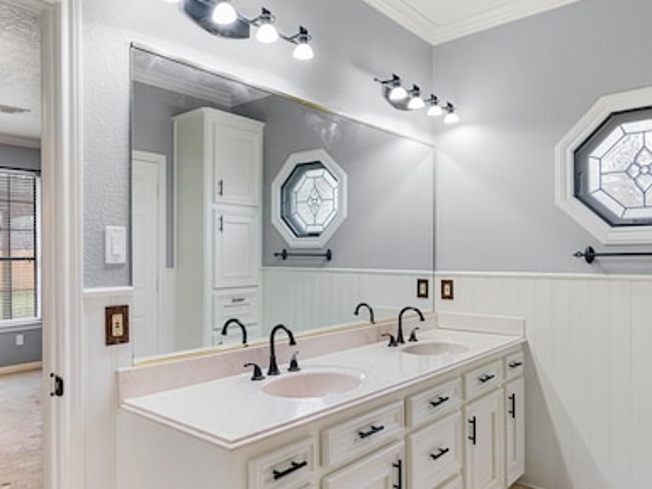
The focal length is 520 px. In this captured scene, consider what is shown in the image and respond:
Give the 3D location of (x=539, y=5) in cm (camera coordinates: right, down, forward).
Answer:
(116, -131, 297)

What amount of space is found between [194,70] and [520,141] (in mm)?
1940

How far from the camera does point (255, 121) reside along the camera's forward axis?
2.23 m

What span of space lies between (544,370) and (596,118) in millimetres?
1373

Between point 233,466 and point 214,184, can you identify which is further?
point 214,184

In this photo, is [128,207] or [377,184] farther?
[377,184]

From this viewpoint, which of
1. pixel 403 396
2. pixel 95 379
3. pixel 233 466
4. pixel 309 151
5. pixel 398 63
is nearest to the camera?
pixel 233 466

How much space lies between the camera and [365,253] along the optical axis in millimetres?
2854

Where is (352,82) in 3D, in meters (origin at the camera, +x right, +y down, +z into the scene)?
(0.13, -0.85, 2.73)

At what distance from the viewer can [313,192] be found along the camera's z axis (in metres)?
2.57

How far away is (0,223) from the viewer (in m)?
5.46

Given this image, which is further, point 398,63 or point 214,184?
point 398,63

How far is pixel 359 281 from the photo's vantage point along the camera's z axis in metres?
2.79

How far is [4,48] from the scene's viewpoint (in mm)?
3137

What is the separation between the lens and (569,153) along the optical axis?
2.87 meters

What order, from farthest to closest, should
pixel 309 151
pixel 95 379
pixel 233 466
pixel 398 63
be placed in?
pixel 398 63
pixel 309 151
pixel 95 379
pixel 233 466

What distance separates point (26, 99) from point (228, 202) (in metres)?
3.11

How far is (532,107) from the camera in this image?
3.00 m

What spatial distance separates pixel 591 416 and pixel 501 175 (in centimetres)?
138

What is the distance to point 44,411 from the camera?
1.56 meters

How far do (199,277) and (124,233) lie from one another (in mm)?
399

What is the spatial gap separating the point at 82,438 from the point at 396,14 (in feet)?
8.69

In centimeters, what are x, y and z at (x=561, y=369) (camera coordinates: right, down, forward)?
(126, 67, 290)
